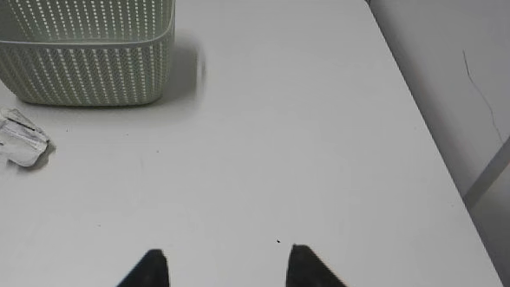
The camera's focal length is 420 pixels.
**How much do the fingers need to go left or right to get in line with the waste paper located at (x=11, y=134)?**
Left 21.7 centimeters

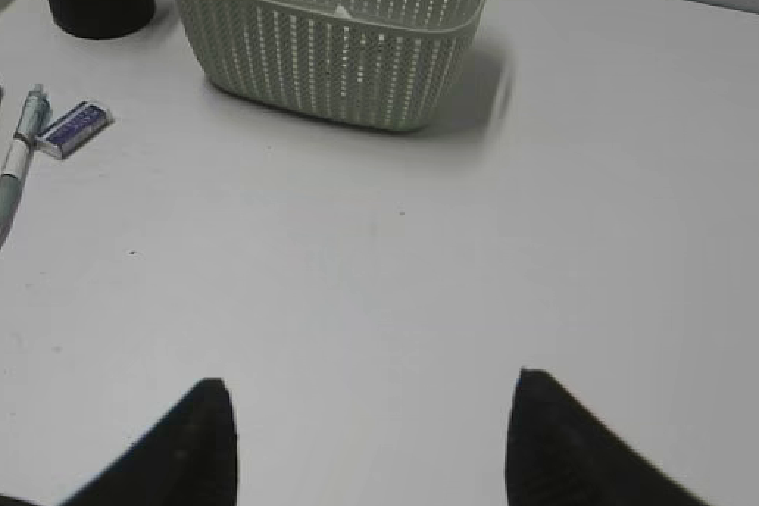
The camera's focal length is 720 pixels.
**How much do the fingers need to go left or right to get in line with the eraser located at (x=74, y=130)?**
Left 18.8 centimeters

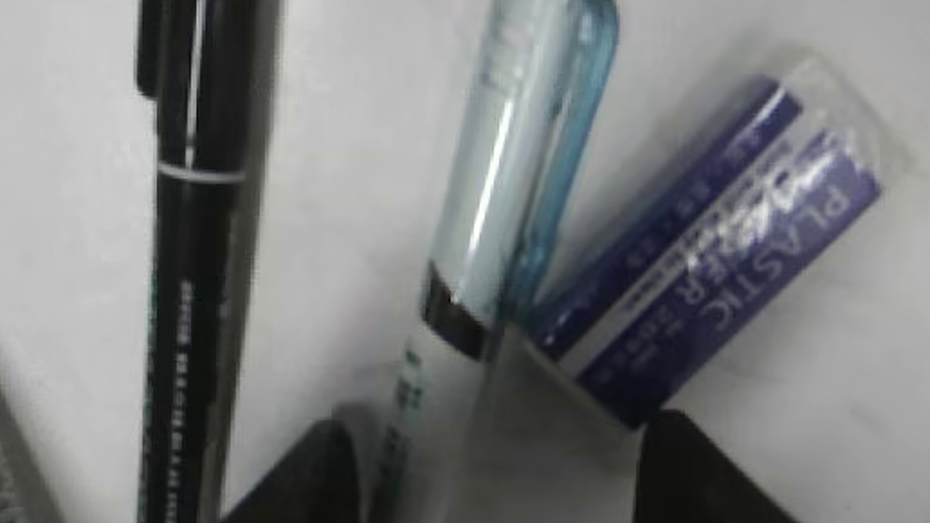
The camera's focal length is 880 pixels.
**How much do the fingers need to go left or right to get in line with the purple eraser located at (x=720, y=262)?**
Right 2.6 centimeters

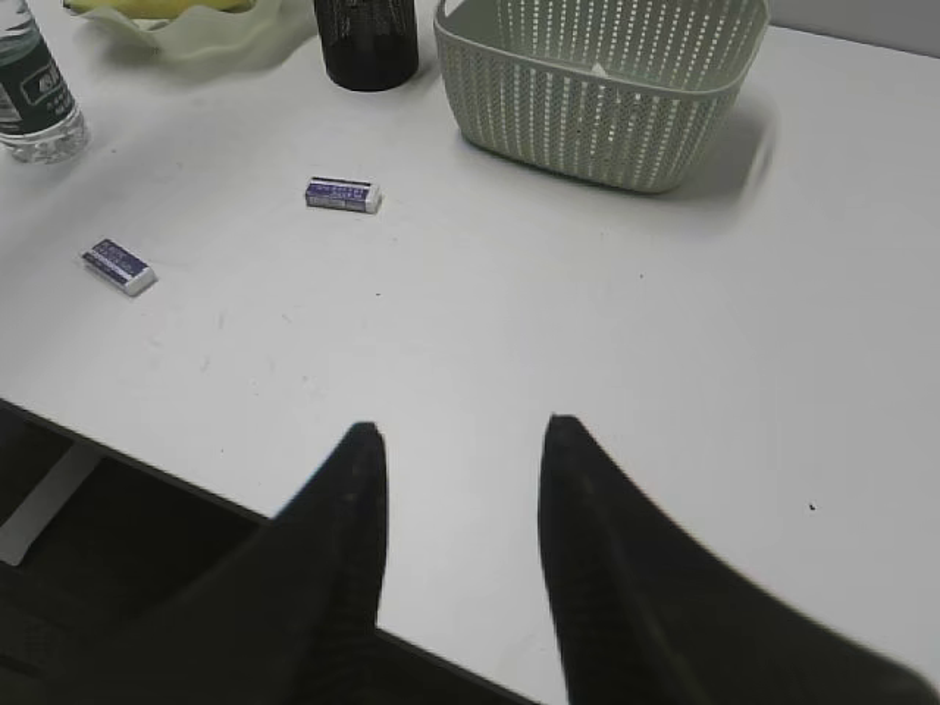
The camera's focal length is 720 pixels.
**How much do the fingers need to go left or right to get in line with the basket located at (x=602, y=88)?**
Right 8.8 centimeters

